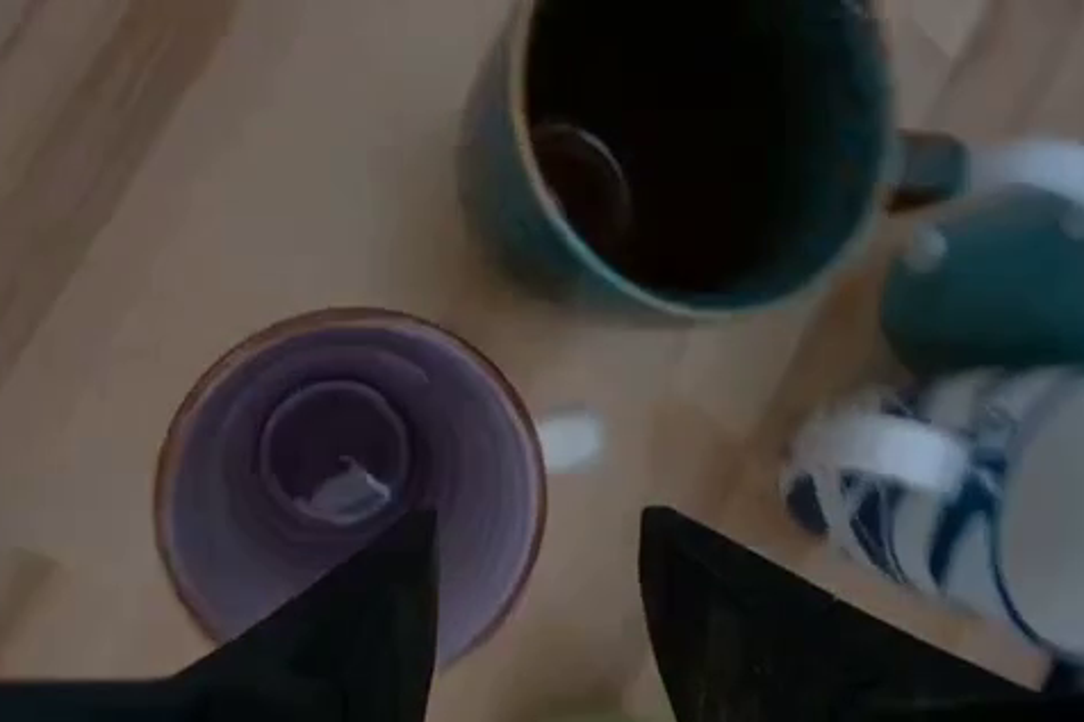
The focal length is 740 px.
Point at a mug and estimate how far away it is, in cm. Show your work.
Position in the image: (1000, 486)
Endpoints: (992, 370), (992, 616)
Size in pixels = 616 - 370 = 246 px
True size ≈ 7.3 cm
Distance = focal length · true size / size in pixels = 740 · 7.3 / 246 = 22.0 cm
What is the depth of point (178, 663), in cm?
25.1
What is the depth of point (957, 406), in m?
0.22
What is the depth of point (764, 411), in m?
0.30
